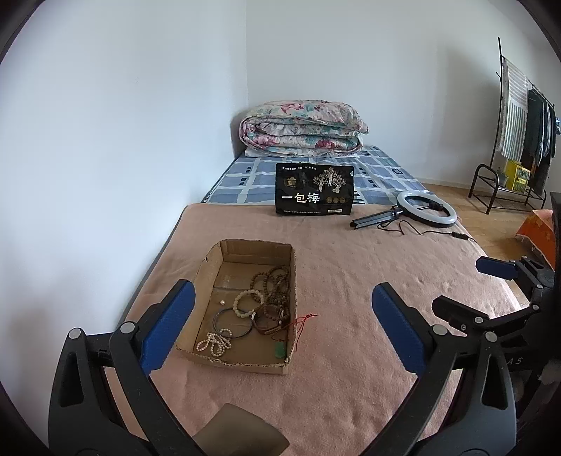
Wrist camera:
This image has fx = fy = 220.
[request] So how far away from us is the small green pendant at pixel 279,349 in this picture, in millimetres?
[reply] 304
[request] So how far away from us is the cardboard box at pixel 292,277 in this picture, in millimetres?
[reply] 385
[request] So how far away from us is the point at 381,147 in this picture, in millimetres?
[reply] 1596
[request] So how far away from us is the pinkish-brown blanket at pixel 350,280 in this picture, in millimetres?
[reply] 434
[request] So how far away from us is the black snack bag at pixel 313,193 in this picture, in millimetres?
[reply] 626
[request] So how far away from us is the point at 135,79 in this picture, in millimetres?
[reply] 331
